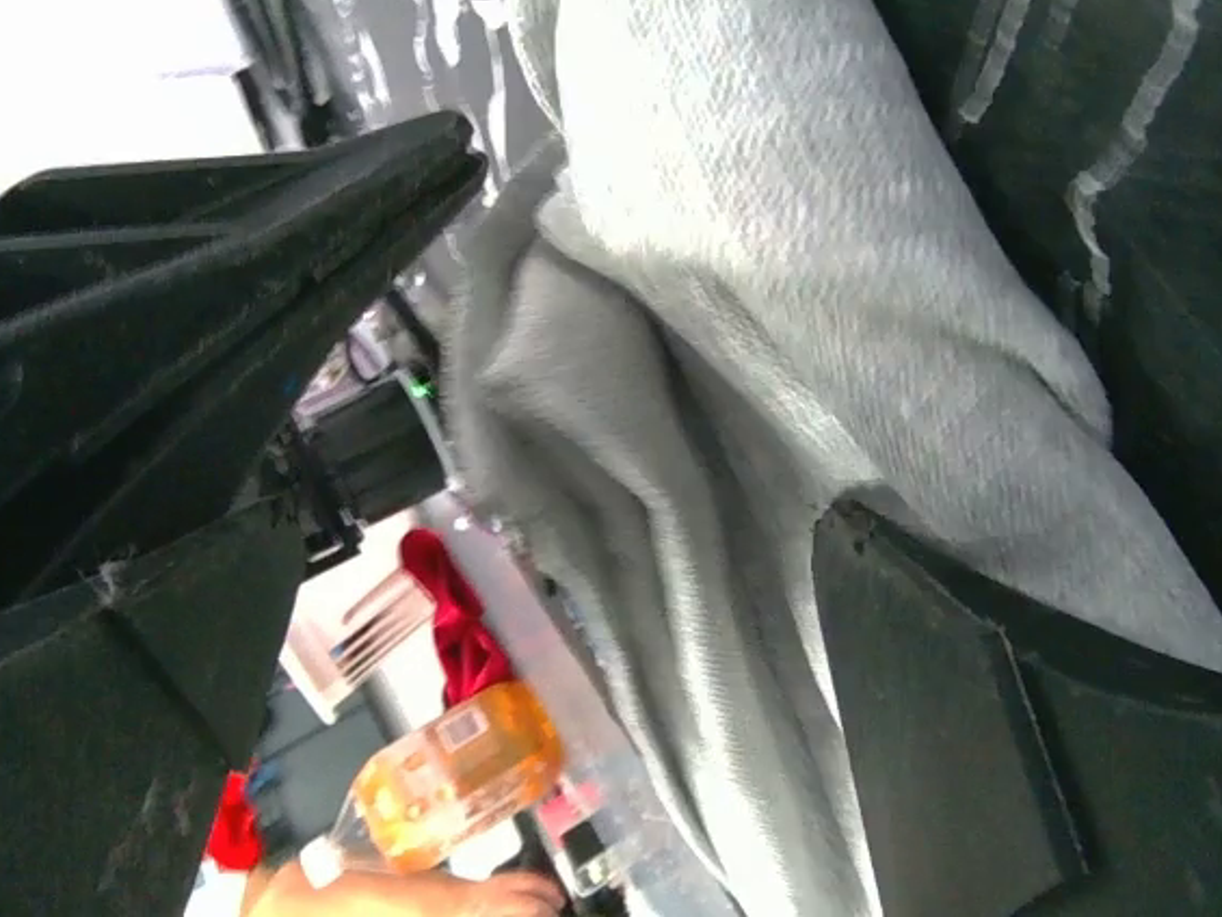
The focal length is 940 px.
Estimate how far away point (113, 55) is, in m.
0.540
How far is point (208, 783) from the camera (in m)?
0.117
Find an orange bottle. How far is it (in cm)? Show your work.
Pixel: (470, 766)
Endpoints: (394, 744), (457, 845)
Size in pixels = √((457 - 394)² + (845 - 744)²) = 119 px
True size ≈ 8.7 cm
Distance = focal length × true size / size in pixels = 940 × 8.7 / 119 = 68.7 cm
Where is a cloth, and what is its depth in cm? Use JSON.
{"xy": [758, 334], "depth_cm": 11.5}
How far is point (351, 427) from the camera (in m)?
0.433
